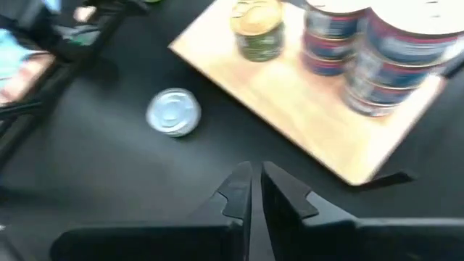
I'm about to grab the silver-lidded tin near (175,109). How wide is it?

9.3 cm

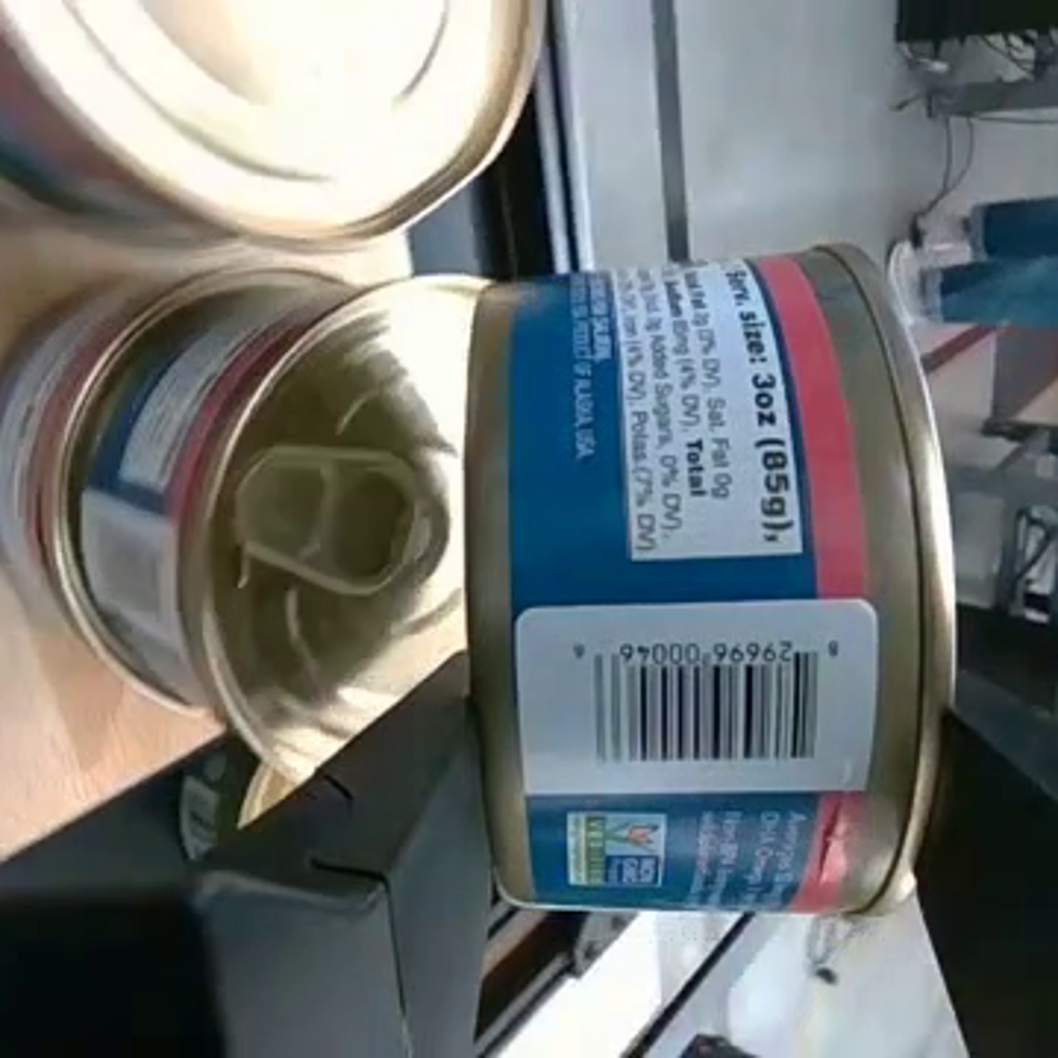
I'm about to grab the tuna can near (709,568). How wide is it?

4.3 cm

